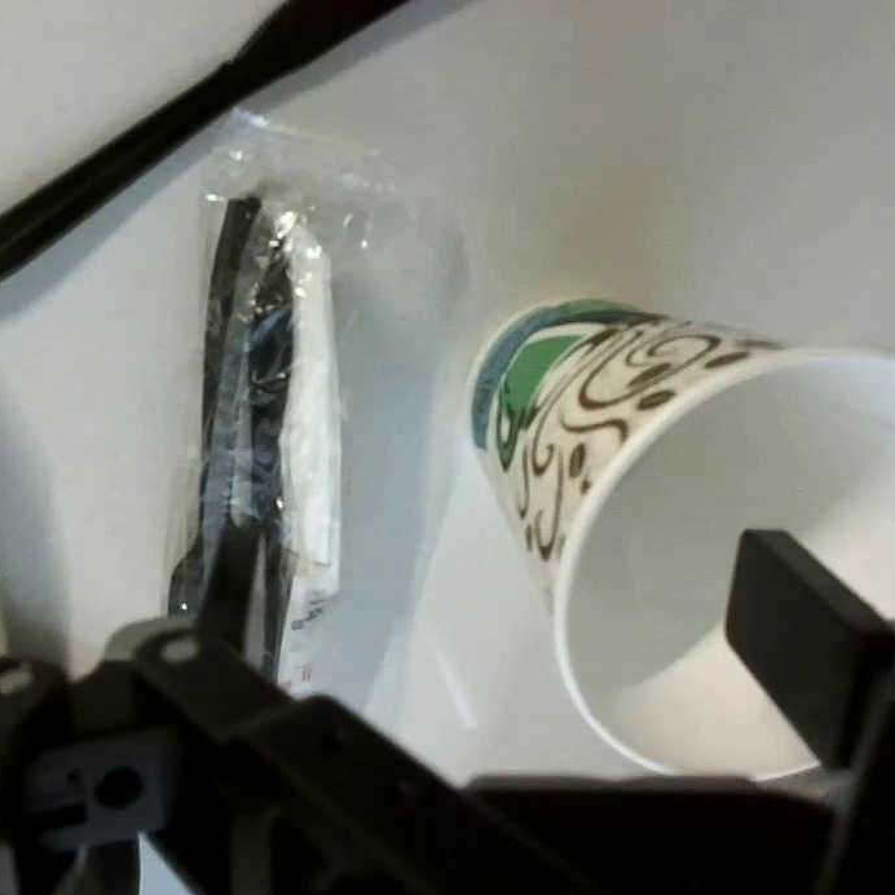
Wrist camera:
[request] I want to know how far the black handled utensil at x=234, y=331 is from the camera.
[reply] 0.236 metres
